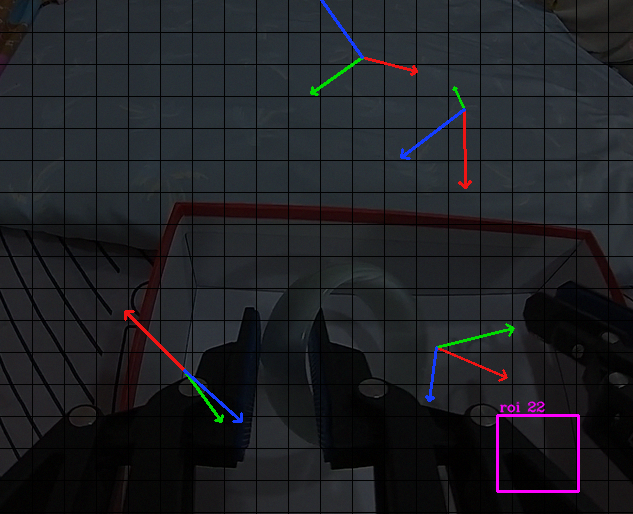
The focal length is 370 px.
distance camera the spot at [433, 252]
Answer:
I'd say 17.6 centimetres.
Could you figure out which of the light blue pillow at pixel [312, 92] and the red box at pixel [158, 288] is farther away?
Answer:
I'd go with the light blue pillow.
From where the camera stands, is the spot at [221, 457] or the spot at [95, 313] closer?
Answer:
Going with the spot at [221, 457].
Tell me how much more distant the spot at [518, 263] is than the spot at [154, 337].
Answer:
It's 6.8 centimetres deeper.
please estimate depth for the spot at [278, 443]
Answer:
15.0 centimetres or so.
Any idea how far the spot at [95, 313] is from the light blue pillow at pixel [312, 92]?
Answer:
~21.5 centimetres
